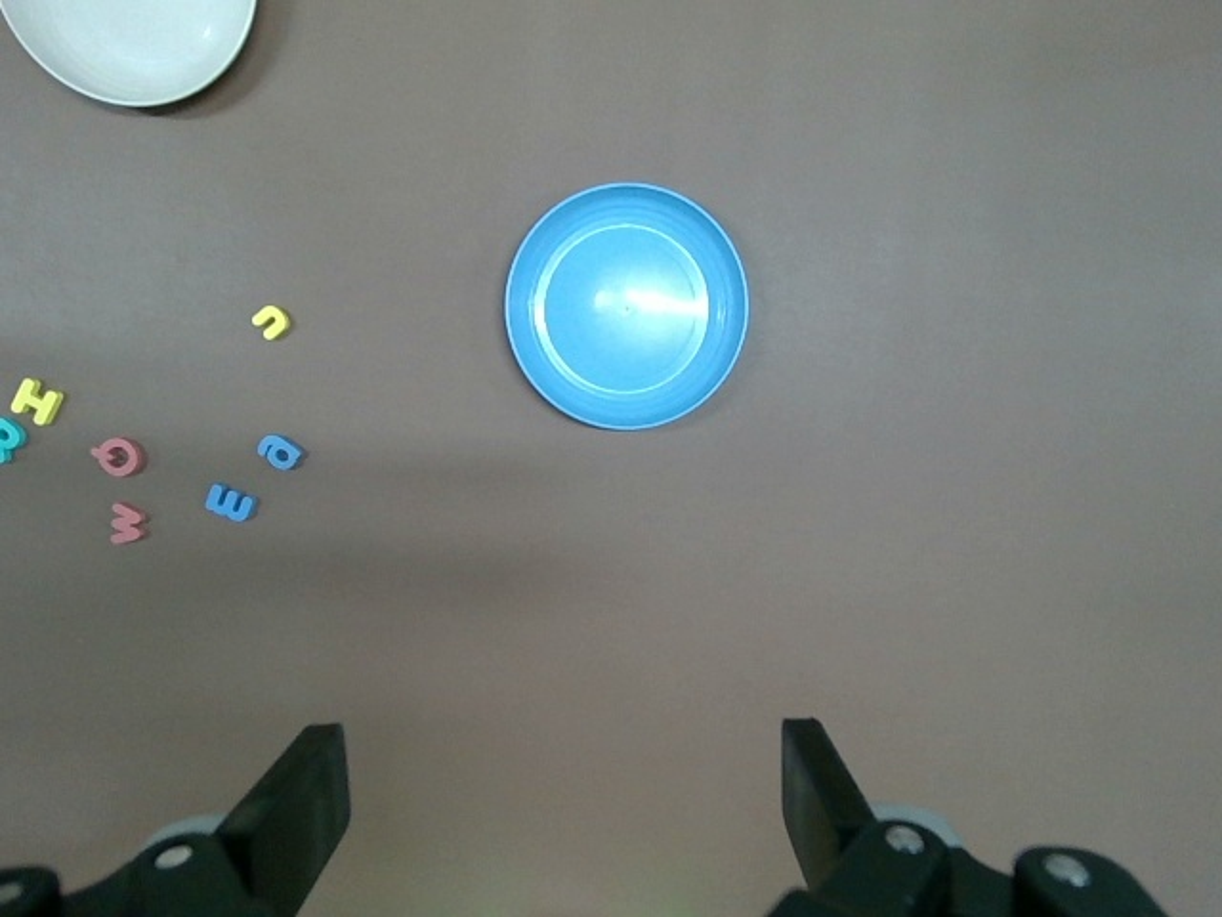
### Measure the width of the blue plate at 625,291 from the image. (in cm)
19.6 centimetres

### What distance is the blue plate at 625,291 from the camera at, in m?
0.616 metres

